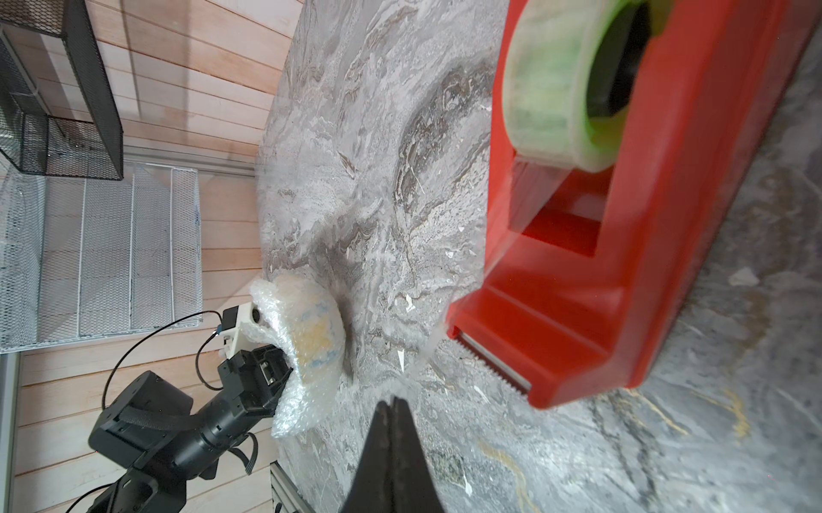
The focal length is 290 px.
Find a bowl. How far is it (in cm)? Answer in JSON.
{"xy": [316, 339], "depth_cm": 28.7}
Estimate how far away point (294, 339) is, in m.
0.27
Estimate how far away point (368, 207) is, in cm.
29.7
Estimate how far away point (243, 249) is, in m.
0.77
